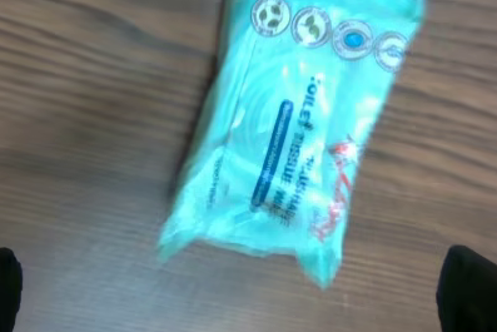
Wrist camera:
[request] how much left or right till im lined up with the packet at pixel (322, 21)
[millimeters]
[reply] right 39
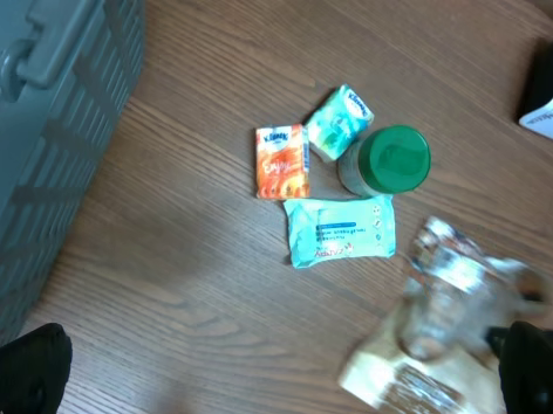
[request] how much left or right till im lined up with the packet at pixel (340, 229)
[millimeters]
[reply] right 75
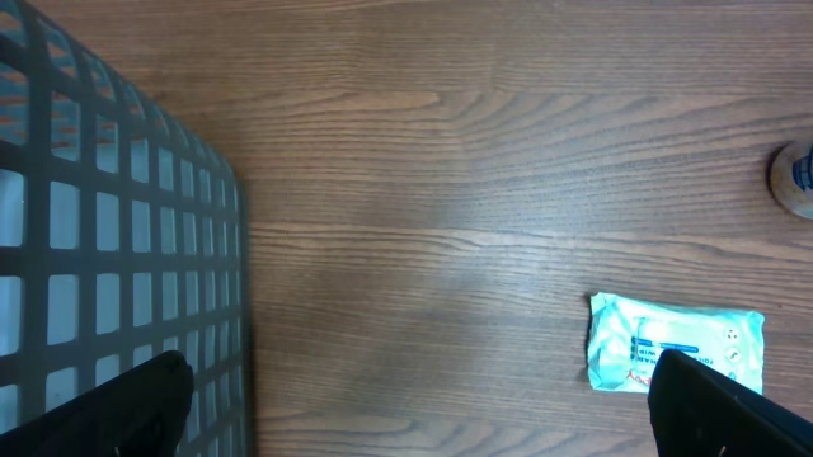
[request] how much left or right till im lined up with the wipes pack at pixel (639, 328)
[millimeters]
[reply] right 177
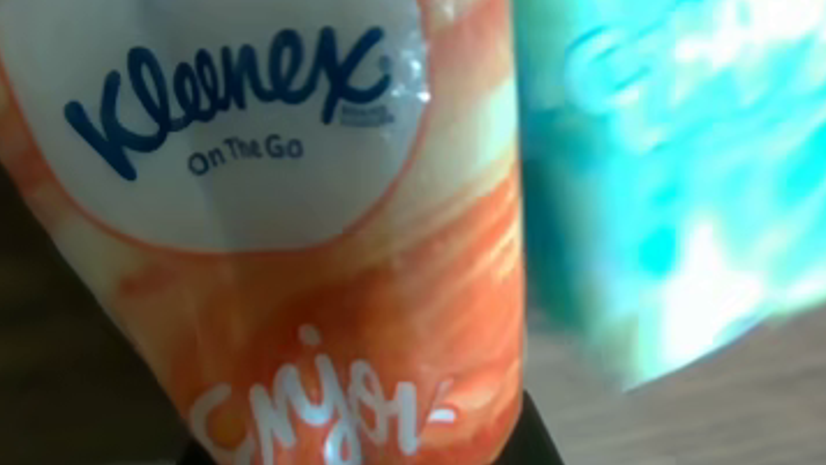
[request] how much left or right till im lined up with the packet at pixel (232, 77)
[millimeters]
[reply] left 8
